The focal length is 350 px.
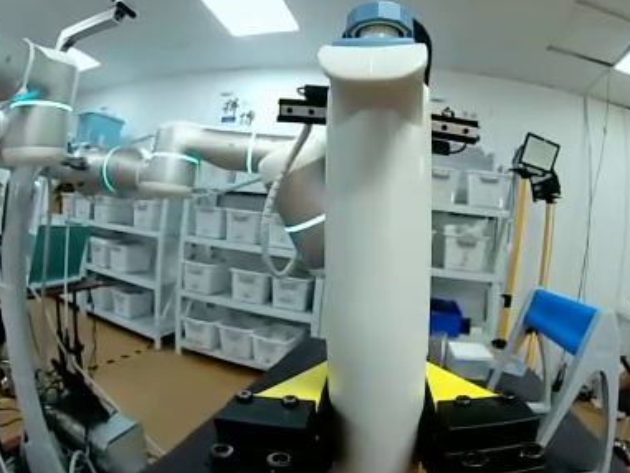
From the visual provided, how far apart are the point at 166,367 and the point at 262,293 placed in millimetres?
946

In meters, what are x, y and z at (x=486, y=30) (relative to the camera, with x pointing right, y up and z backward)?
(1.117, 1.449, -1.894)

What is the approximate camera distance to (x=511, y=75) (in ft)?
7.77

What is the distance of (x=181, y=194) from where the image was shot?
0.80 metres

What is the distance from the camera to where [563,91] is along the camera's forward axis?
2300 mm

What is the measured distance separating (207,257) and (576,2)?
11.271 feet

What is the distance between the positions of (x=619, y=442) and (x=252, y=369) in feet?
8.52

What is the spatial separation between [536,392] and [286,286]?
1.93m

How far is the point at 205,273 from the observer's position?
2.51 m

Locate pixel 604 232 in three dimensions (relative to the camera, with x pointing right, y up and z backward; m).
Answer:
(2.385, 0.043, -2.178)

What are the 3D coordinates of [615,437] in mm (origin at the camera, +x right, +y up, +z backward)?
(1773, -1276, -1265)

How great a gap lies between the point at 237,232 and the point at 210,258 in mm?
711

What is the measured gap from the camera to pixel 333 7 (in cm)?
204.6

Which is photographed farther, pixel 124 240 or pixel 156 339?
pixel 124 240

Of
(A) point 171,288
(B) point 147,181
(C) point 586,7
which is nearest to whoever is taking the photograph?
(B) point 147,181

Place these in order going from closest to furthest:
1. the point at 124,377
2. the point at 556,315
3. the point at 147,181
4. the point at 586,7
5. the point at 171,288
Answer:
the point at 556,315
the point at 147,181
the point at 586,7
the point at 124,377
the point at 171,288

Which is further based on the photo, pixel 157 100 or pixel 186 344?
pixel 157 100

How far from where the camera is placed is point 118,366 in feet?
7.08

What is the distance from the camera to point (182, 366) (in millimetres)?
2385

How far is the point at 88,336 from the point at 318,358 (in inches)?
105.46

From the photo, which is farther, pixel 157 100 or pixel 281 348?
pixel 157 100

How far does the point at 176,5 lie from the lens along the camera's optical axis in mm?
2099

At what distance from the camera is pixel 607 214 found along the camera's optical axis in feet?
7.12
